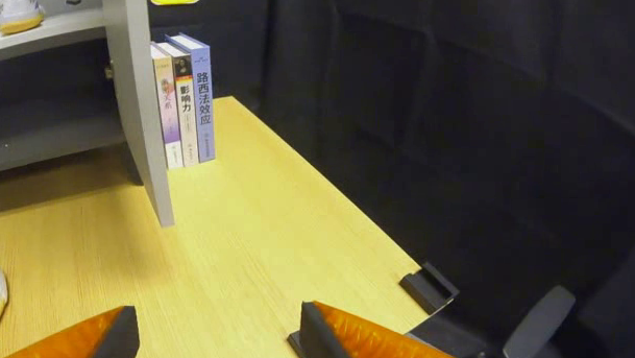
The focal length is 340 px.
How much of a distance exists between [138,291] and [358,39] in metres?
0.868

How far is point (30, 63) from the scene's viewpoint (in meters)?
0.460

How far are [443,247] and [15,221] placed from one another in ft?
3.469

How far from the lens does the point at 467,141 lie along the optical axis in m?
0.793

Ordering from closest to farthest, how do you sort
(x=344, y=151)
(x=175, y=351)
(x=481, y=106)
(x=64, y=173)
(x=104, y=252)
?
(x=175, y=351) < (x=104, y=252) < (x=64, y=173) < (x=481, y=106) < (x=344, y=151)

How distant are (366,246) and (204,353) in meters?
0.304

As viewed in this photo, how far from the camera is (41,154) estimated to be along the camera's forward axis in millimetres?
360

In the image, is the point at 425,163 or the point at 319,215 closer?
the point at 319,215

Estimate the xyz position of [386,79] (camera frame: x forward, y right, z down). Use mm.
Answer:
(875, 203, -298)

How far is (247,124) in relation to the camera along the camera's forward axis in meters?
0.794

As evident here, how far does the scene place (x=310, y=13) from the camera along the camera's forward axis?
92.2cm

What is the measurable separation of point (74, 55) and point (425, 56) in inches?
32.74

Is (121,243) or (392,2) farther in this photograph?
(392,2)

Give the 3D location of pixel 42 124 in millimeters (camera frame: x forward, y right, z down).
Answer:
(421, -463, -106)

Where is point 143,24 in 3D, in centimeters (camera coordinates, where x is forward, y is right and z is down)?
(18.3, -11.2, -12.2)

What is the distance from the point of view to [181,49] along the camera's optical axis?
0.508m

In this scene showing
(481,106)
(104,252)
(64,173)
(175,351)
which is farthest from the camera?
(481,106)

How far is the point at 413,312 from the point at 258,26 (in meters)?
1.031

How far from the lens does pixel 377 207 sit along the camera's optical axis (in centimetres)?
106.2

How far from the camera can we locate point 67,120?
0.446 meters

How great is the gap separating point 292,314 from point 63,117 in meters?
0.531

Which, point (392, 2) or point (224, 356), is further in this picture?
point (392, 2)

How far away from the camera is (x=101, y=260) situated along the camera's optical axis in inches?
14.98
